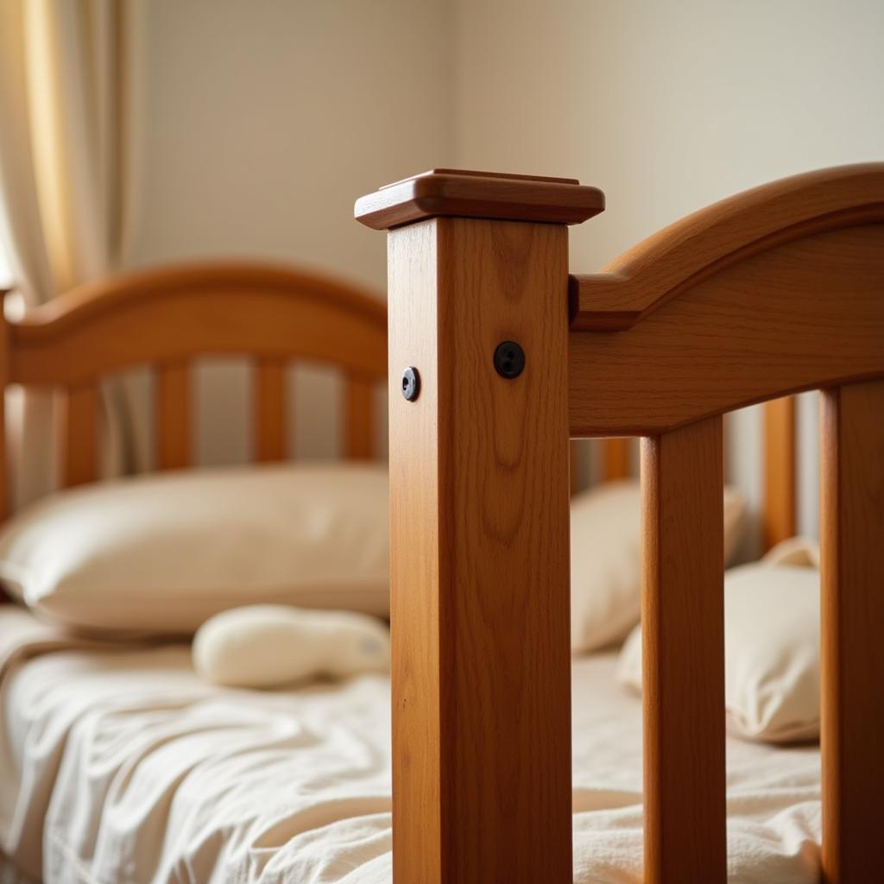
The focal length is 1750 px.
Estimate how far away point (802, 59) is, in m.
2.043
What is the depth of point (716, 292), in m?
1.367
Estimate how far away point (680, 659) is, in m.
1.353
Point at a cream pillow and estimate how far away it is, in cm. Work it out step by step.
Position in the image: (764, 649)
Edges: (746, 737), (786, 541)
Span in the image = sqrt((786 - 746)^2 + (737 - 541)^2) = 200 px
True span ≈ 20.3 cm
Depth = focal length * true span / span in the image = 1750 * 20.3 / 200 = 177.6 cm
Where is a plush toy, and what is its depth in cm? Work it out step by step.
Position in the image: (288, 646)
Edges: (192, 649), (389, 641)
Span in the image = sqrt((389 - 192)^2 + (649 - 641)^2) = 197 px
True span ≈ 22.8 cm
Depth = focal length * true span / span in the image = 1750 * 22.8 / 197 = 202.5 cm
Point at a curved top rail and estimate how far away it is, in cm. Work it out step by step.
Position in the image: (198, 322)
Edges: (9, 332), (383, 311)
Span in the image = sqrt((383 - 9)^2 + (332 - 311)^2) = 375 px
True span ≈ 55.4 cm
Depth = focal length * true span / span in the image = 1750 * 55.4 / 375 = 258.5 cm
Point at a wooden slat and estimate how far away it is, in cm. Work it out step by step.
Position in the image: (778, 472)
Edges: (774, 545), (779, 400)
Span in the image = sqrt((779 - 774)^2 + (545 - 400)^2) = 145 px
True span ≈ 18.0 cm
Depth = focal length * true span / span in the image = 1750 * 18.0 / 145 = 217.2 cm
